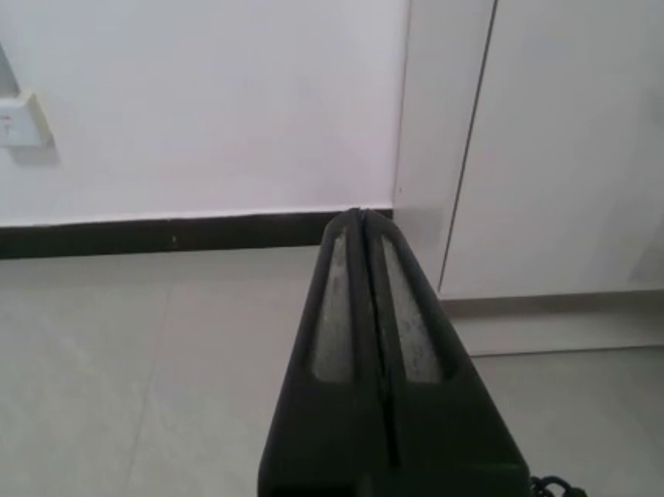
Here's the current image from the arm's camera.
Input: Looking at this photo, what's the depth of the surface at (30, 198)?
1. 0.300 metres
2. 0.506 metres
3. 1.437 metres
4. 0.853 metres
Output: 4
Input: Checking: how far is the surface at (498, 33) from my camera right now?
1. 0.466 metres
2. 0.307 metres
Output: 1
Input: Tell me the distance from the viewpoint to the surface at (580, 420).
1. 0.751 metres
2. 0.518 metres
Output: 1
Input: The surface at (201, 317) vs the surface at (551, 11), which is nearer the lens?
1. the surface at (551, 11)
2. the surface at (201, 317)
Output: 1
